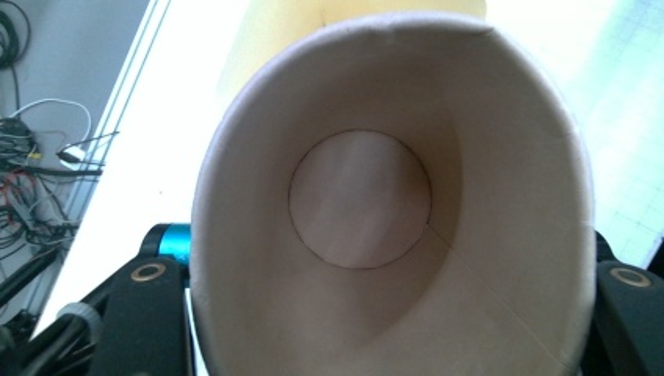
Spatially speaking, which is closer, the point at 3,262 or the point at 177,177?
the point at 177,177

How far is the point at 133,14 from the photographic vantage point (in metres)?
1.097

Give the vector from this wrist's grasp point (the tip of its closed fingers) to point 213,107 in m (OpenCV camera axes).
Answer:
(-0.145, -0.100, 0.275)

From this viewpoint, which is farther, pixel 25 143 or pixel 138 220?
pixel 25 143

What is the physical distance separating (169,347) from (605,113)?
0.434 meters

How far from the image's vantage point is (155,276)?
6.5cm

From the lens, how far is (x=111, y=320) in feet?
0.178

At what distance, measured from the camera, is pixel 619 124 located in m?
0.343

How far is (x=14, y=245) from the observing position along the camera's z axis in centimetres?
111.1

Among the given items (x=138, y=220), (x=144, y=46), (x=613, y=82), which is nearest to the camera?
(x=613, y=82)

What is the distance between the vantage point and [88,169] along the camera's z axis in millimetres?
1104

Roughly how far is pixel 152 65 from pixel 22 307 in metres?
1.223

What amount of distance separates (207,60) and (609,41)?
43.0cm

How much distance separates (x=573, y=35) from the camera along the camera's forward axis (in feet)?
1.131

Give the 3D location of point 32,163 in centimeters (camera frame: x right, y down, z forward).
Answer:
(-100.5, -8.2, 112.8)

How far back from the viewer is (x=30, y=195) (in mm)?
1136

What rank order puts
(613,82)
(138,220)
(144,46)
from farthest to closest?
(144,46) → (138,220) → (613,82)

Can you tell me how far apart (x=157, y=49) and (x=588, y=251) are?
46.6 cm

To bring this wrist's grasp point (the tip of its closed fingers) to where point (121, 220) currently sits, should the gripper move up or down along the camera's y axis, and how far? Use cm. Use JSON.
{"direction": "down", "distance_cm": 3.1}

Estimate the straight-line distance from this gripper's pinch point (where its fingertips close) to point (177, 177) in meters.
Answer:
0.340

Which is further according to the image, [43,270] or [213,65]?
[43,270]

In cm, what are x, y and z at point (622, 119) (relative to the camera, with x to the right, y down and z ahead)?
(29.5, -6.9, 34.2)

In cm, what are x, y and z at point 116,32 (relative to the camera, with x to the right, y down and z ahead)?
(-70.7, -51.2, 110.5)

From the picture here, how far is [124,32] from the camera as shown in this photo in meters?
1.102

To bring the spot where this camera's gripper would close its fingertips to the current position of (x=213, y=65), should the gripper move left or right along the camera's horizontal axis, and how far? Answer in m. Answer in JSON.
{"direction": "left", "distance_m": 0.147}

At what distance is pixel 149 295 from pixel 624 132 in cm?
44.0

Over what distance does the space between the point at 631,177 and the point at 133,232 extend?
0.549m
